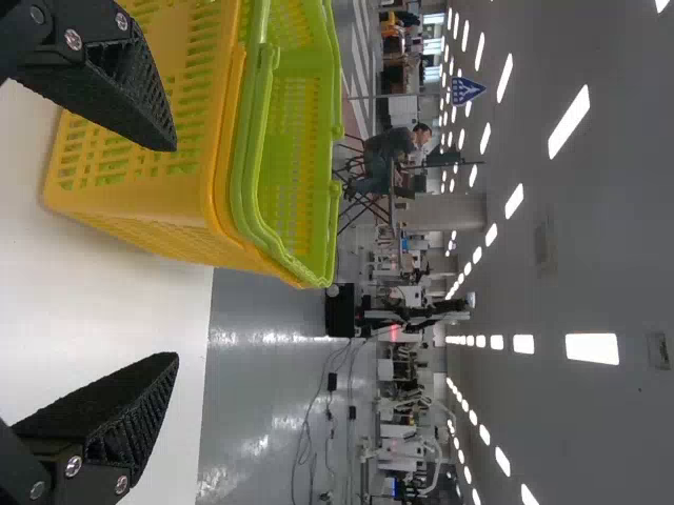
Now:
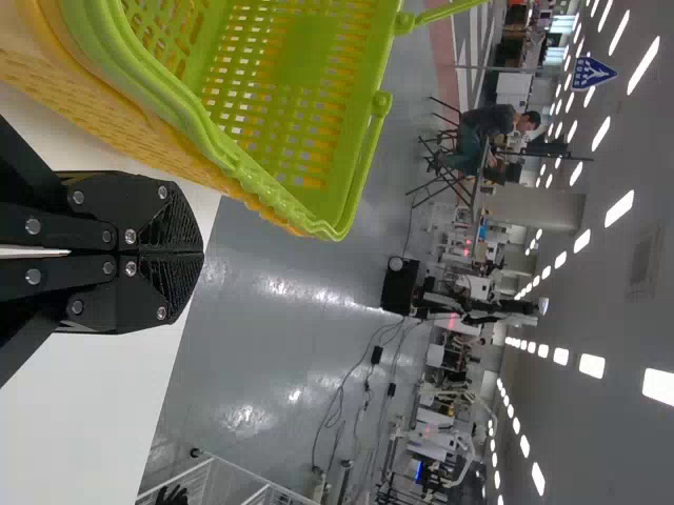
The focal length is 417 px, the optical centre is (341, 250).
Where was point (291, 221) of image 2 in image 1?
[305, 283]
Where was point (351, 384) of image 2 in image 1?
[314, 416]
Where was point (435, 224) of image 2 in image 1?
[361, 245]
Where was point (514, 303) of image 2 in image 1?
[446, 303]
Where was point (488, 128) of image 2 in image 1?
[391, 151]
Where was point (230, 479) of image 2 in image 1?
out of view
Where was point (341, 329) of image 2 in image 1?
[295, 364]
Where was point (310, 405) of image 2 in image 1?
[280, 446]
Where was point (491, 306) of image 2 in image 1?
[427, 310]
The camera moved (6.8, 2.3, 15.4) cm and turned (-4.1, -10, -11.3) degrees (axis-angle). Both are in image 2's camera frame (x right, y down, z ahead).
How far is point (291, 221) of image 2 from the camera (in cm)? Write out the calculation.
Match in image 1: (305, 283)
Lens distortion: small
Without the rotation = (305, 283) rotated by (4.1, 10, 11.3) degrees = (375, 253)
Shift in x = 375 − 291 = 84 px
Pixels from centre = 375 − 341 = 34 px
Depth = (focal length × move right − pixels from centre × move ahead) / shift = (417 × 6.8 − 34 × 15.4) / 84 = (2835.6 − 523.6) / 84 = 2312 / 84 = 27.5 cm
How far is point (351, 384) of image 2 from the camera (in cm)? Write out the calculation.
Match in image 1: (314, 416)
Lens distortion: small
Without the rotation = (314, 416) rotated by (4.1, 10, 11.3) degrees = (358, 381)
Shift in x = 358 − 351 = 7 px, too small to triangulate
Depth ≈ 395.4 cm
